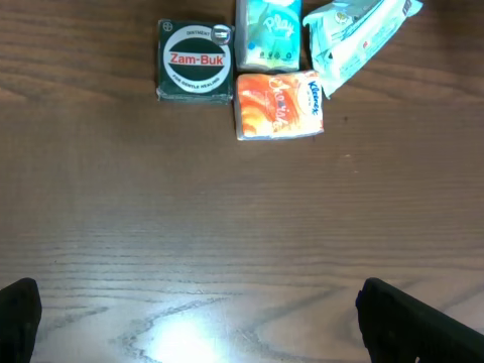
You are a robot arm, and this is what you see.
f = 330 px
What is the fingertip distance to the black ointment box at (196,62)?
219 mm
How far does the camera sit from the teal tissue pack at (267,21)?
268 mm
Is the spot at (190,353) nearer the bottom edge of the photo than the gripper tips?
yes
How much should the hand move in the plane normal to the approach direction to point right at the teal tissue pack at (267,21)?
58 mm to the right and 73 mm up
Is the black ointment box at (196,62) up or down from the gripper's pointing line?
up
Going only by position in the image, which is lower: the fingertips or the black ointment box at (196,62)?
the fingertips
